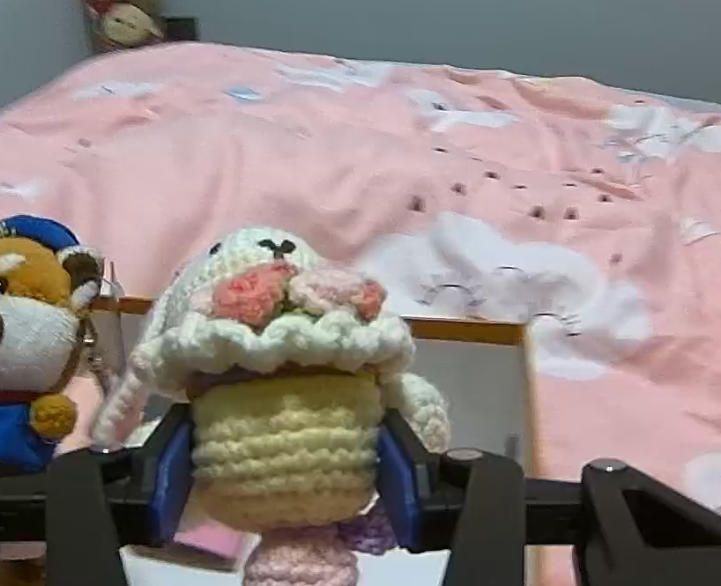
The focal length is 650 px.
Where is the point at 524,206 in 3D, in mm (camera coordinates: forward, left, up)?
(573, -147, 75)

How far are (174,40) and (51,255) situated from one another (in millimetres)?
2237

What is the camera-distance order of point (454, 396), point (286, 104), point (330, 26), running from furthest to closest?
point (330, 26) > point (286, 104) > point (454, 396)

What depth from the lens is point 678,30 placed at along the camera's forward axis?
1.76 meters

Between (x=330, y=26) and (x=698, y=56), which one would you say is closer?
(x=698, y=56)

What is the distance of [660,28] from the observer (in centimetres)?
177.3

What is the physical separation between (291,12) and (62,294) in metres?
2.07

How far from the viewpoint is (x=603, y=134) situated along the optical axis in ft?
2.60

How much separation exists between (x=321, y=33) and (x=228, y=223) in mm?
1696

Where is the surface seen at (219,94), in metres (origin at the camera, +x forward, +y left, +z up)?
(0.921, 0.204, 0.290)

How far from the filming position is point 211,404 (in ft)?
0.42

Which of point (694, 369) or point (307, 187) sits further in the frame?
point (307, 187)

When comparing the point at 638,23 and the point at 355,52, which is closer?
the point at 638,23

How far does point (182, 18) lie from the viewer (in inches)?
84.12

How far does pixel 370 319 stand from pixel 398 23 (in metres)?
2.04

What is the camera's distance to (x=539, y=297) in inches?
20.51

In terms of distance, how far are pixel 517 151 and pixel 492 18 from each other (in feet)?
4.55

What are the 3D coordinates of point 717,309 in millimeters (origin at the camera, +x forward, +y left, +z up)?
(510, -308, -17)

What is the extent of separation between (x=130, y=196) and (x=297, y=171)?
154 millimetres

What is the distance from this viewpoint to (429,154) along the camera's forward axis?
610 millimetres

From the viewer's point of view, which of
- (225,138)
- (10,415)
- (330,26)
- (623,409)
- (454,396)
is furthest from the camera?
(330,26)

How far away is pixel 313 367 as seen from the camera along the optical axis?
0.425 ft

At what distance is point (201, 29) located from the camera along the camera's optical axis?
7.049 ft
